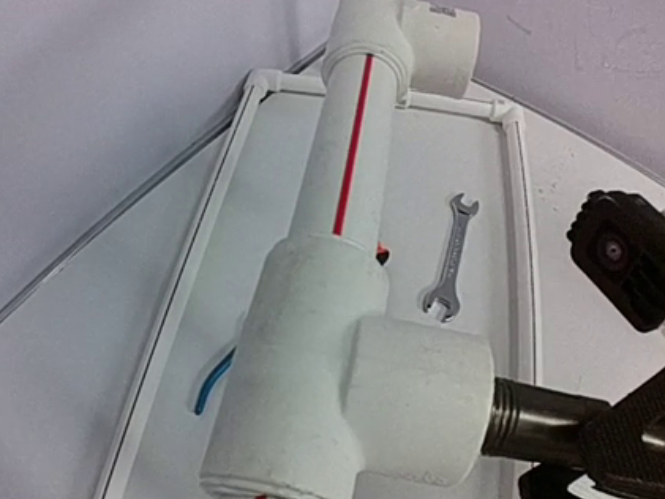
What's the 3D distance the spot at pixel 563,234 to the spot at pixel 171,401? 50.6 cm
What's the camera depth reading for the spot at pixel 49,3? 42.9 cm
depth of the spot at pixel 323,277 12.6 cm
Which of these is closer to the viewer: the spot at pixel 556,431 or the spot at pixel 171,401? The spot at pixel 556,431
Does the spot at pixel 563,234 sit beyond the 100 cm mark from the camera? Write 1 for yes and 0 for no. 0
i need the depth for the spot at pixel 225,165 66.4 cm
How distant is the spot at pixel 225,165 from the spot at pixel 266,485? 60.1 cm
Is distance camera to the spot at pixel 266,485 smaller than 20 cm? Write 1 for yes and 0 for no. 1
